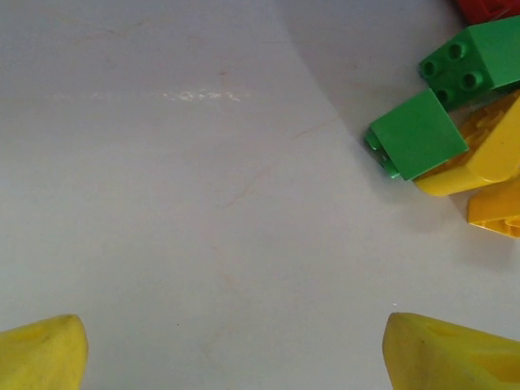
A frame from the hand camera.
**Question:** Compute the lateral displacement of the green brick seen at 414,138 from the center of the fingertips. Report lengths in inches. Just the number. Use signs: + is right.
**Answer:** 3.2

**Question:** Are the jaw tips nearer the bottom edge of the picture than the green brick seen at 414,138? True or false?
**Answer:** true

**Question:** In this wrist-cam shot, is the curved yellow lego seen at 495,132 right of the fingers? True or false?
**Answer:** true

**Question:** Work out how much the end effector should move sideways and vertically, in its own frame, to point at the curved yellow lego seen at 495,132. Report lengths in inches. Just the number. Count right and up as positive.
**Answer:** (4.6, 1.1)

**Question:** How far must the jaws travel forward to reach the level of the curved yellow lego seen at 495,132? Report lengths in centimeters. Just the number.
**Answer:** 9.0

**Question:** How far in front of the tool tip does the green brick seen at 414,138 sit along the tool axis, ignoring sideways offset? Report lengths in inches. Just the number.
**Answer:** 3.6

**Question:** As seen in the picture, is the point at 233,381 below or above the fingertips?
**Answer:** below

